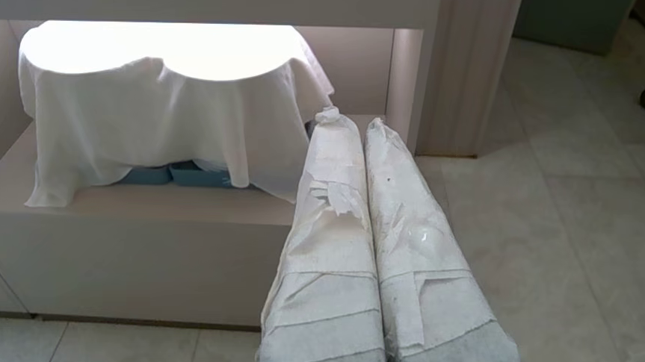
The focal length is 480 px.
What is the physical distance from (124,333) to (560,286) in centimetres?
110.4

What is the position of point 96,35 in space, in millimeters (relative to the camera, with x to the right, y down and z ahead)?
(-407, -262, 864)

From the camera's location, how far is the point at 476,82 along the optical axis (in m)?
1.434

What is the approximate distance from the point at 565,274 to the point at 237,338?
2.864ft

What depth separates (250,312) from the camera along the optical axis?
1101mm

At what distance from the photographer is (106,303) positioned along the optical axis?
3.647 ft

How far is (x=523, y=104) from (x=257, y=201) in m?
1.291

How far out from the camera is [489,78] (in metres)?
1.415

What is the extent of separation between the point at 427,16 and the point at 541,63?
1.643 metres

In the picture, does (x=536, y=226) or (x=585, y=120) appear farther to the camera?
(x=585, y=120)

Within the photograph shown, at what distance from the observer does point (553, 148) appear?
65.00 inches

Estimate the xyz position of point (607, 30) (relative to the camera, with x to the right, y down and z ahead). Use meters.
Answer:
(1.214, -0.641, 2.051)

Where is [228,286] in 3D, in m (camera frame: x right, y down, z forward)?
(-0.199, 0.223, 1.035)

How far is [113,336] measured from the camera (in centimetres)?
116.1

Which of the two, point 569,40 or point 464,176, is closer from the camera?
point 464,176

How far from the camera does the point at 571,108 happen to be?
1803mm

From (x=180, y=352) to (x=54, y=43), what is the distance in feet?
2.357

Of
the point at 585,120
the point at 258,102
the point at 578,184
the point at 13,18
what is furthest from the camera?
the point at 585,120

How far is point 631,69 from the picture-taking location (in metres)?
1.989

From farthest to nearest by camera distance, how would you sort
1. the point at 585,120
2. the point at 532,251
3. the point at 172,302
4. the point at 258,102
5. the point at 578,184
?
the point at 585,120
the point at 578,184
the point at 532,251
the point at 172,302
the point at 258,102

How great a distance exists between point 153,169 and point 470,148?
106.4 centimetres

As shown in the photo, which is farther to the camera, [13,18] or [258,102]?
[258,102]

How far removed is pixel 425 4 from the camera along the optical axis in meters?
0.583
